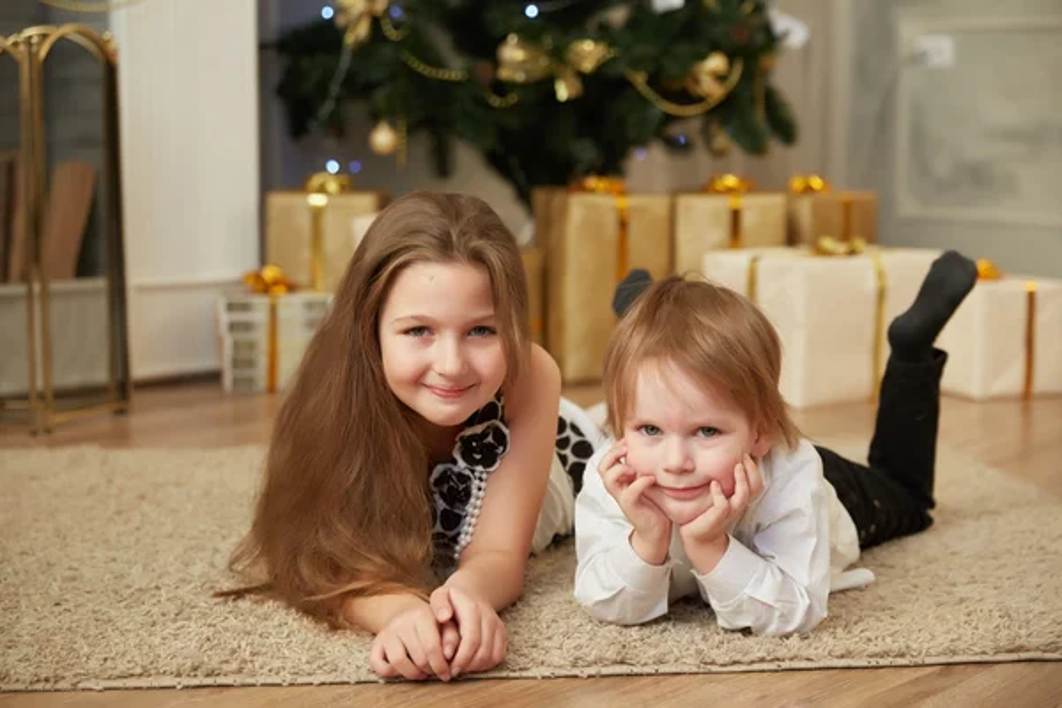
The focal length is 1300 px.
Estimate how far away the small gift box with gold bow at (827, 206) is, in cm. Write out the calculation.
Edges: (787, 209), (877, 209)
Physical span ≈ 21.5 cm
Span in the image = 877 - 787 = 90 px
Distance = focal length × physical span / span in the image = 1300 × 21.5 / 90 = 310.6 cm
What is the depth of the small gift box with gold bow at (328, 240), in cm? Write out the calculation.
Edges: (345, 175), (286, 276)
Physical span ≈ 26.4 cm
Span in the image = √((345 - 286)² + (276 - 175)²) = 117 px
Distance = focal length × physical span / span in the image = 1300 × 26.4 / 117 = 293.3 cm
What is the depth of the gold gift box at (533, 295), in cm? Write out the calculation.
Edges: (530, 245), (542, 344)
Physical span ≈ 22.8 cm
Span in the image = √((542 - 530)² + (344 - 245)²) = 100 px
Distance = focal length × physical span / span in the image = 1300 × 22.8 / 100 = 296.4 cm
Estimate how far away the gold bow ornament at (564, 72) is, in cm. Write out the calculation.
Edges: (498, 48), (612, 56)
Physical span ≈ 25.1 cm
Span in the image = √((612 - 498)² + (56 - 48)²) = 114 px
Distance = focal length × physical span / span in the image = 1300 × 25.1 / 114 = 286.2 cm
